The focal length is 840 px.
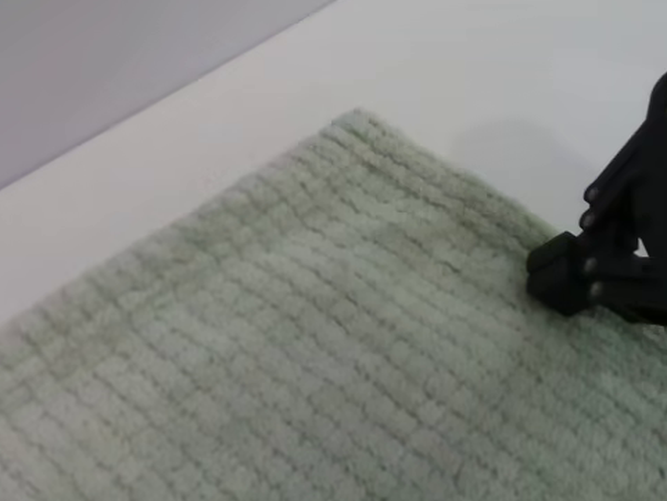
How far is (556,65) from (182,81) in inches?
6.29

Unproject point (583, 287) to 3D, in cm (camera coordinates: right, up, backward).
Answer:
(7.4, -1.1, -24.7)

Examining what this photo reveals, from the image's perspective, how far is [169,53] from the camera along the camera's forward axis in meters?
0.344

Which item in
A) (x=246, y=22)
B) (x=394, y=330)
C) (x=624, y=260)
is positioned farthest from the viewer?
(x=246, y=22)

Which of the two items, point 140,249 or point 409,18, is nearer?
point 140,249

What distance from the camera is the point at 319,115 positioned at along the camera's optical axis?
0.343m

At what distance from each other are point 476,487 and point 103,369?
11.5 cm

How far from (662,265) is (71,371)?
17.0 centimetres

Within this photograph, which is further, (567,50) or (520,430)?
(567,50)

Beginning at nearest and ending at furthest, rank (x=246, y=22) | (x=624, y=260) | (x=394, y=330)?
(x=624, y=260), (x=394, y=330), (x=246, y=22)

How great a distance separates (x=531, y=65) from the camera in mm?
361

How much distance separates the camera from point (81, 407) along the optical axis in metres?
0.250

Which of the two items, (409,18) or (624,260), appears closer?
(624,260)

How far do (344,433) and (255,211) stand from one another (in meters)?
0.090

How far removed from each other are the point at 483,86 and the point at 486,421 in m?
0.162

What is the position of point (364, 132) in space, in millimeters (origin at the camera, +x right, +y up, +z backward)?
(12, 45, -318)

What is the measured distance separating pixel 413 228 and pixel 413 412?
0.236 feet

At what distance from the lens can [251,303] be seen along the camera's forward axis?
0.273 m

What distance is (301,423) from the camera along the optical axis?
24.4 centimetres

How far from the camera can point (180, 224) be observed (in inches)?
11.36

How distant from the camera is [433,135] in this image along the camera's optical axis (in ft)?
1.094

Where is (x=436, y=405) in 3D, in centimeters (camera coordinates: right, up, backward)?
(3.0, -4.6, -24.7)

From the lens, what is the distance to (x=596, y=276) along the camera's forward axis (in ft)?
0.778
